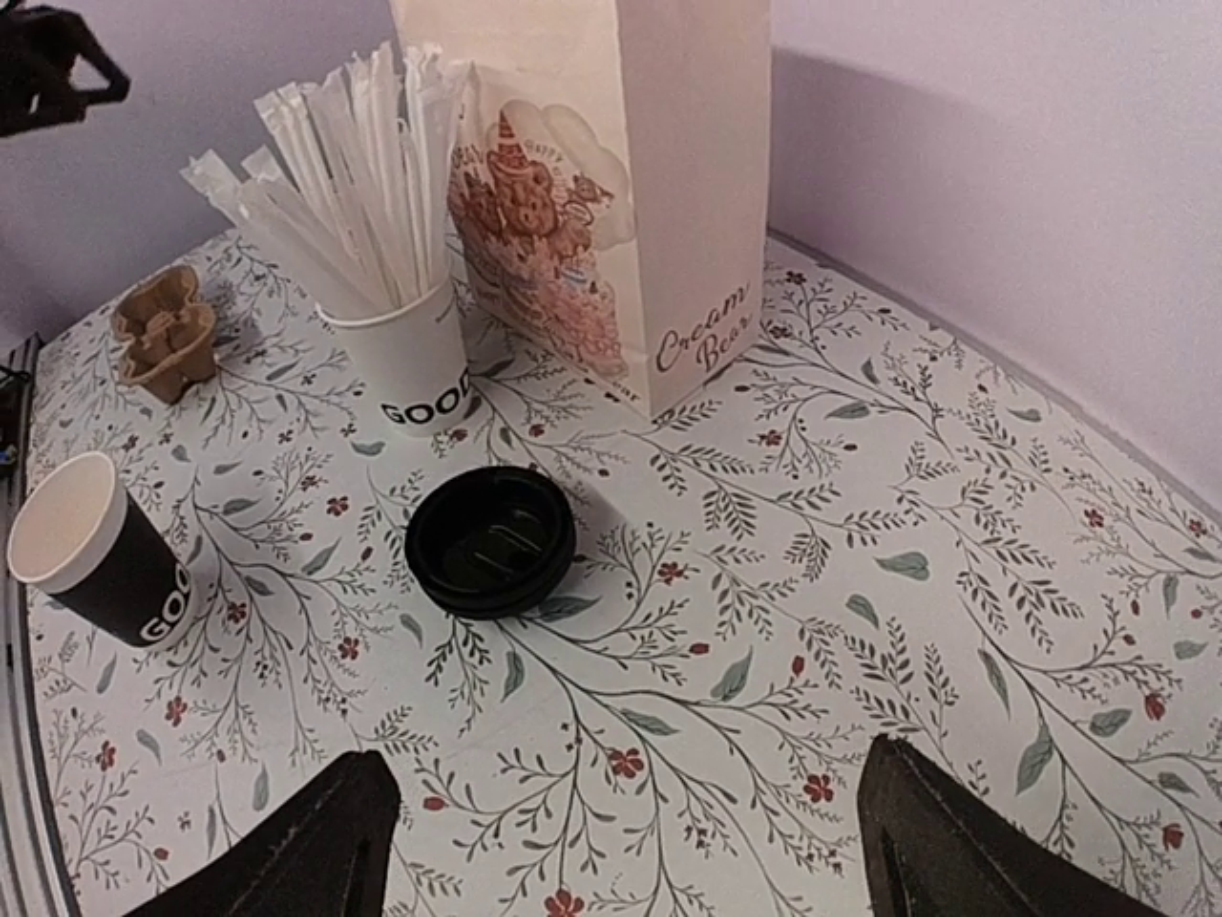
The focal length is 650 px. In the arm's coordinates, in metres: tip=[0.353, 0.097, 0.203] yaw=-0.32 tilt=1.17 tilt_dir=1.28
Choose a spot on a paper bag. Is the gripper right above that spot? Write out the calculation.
Paper bag: at (608, 190)
Where the gripper would land: (656, 878)
Offset right in the image ≈ -0.004 m
Offset up in the image ≈ 0.279 m
Image right, in the arm's axes = (cos(yaw), sin(yaw)) = (cos(-0.32), sin(-0.32)) = (0.949, -0.315)
Image up, in the arm's axes = (-sin(yaw), cos(yaw)) = (0.315, 0.949)
Move = offset right × image right + offset up × image up = -0.004 × (0.949, -0.315) + 0.279 × (0.315, 0.949) = (0.084, 0.266) m
New position = tip + move = (0.353, 0.097) + (0.084, 0.266) = (0.437, 0.363) m
Distance to move = √(0.084² + 0.266²) = 0.279 m
Lined up (within 0.02 m)? 0.279 ≥ 0.02, so no
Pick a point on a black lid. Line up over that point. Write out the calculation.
Black lid: at (489, 549)
Where the gripper would land: (656, 878)
Offset right in the image ≈ -0.083 m
Offset up in the image ≈ 0.170 m
Image right, in the arm's axes = (cos(yaw), sin(yaw)) = (cos(-0.32), sin(-0.32)) = (0.949, -0.315)
Image up, in the arm's axes = (-sin(yaw), cos(yaw)) = (0.315, 0.949)
Move = offset right × image right + offset up × image up = -0.083 × (0.949, -0.315) + 0.170 × (0.315, 0.949) = (-0.025, 0.187) m
New position = tip + move = (0.353, 0.097) + (-0.025, 0.187) = (0.328, 0.284) m
Distance to move = √((-0.025)² + 0.187²) = 0.189 m
Lined up before moving (within 0.02 m)? 0.189 ≥ 0.02, so no
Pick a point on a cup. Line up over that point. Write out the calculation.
Cup: at (409, 354)
Where the gripper would land: (656, 878)
Offset right in the image ≈ -0.130 m
Offset up in the image ≈ 0.267 m
Image right, in the arm's axes = (cos(yaw), sin(yaw)) = (cos(-0.32), sin(-0.32)) = (0.949, -0.315)
Image up, in the arm's axes = (-sin(yaw), cos(yaw)) = (0.315, 0.949)
Move = offset right × image right + offset up × image up = -0.130 × (0.949, -0.315) + 0.267 × (0.315, 0.949) = (-0.039, 0.294) m
New position = tip + move = (0.353, 0.097) + (-0.039, 0.294) = (0.314, 0.391) m
Distance to move = √((-0.039)² + 0.294²) = 0.297 m
Lined up before moving (within 0.02 m)? 0.297 ≥ 0.02, so no
